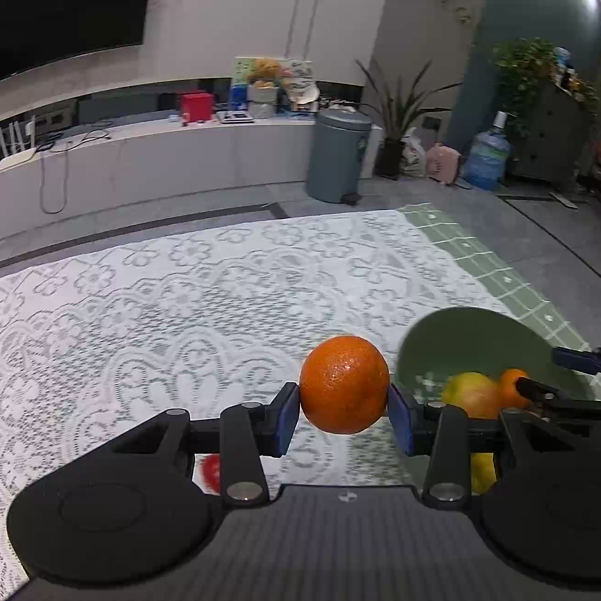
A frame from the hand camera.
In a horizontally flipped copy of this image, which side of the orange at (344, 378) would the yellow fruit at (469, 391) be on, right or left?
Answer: left
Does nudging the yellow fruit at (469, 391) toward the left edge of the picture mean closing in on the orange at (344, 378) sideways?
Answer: yes
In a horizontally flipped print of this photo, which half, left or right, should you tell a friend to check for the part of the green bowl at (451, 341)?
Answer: left
